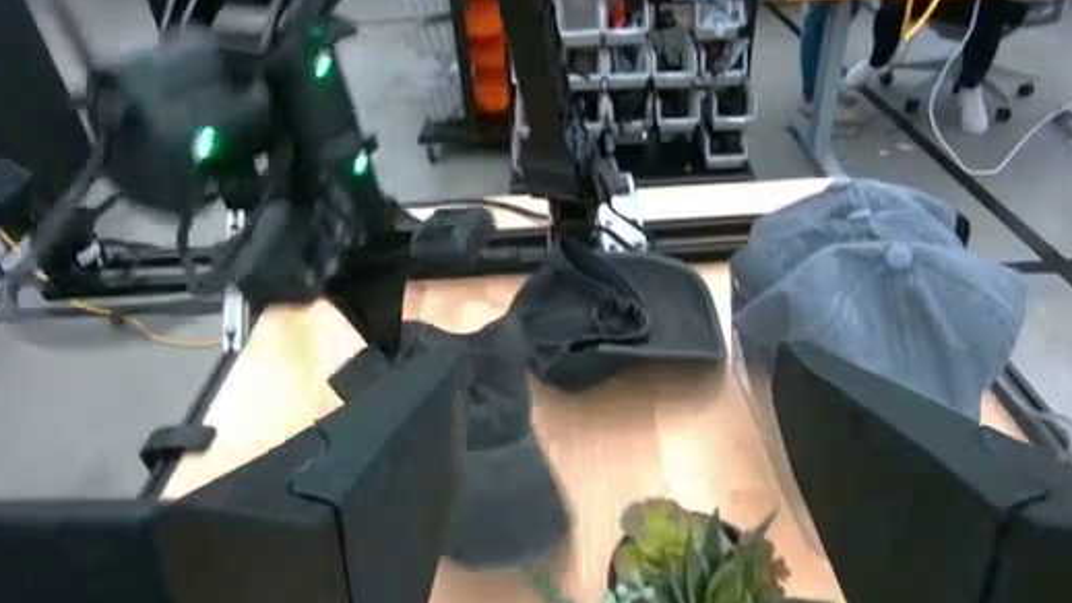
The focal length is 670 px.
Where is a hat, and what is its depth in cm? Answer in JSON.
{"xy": [909, 308], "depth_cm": 44.7}
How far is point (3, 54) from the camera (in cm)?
241.5
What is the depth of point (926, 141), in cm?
294.8
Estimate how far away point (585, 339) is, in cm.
59.4
